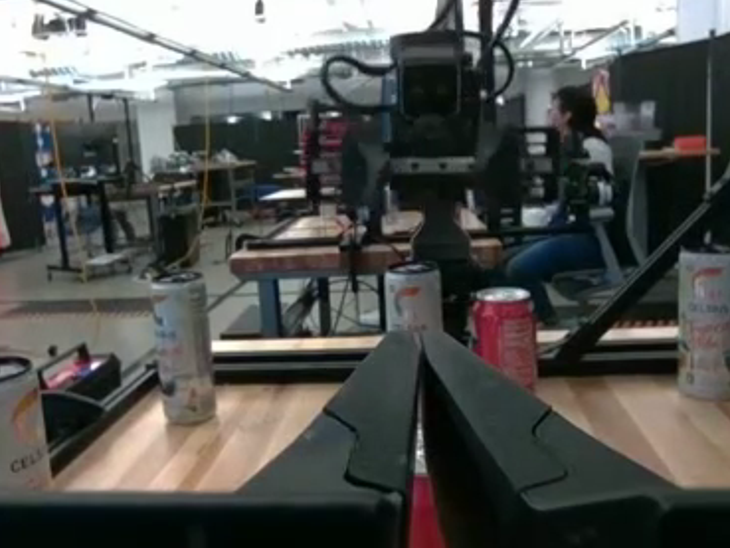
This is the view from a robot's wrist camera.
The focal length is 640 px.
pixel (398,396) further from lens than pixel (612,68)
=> Nope
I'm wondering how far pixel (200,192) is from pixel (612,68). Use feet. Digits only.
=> 10.9
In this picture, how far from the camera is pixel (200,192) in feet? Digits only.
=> 17.4
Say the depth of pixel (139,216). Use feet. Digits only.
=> 19.5
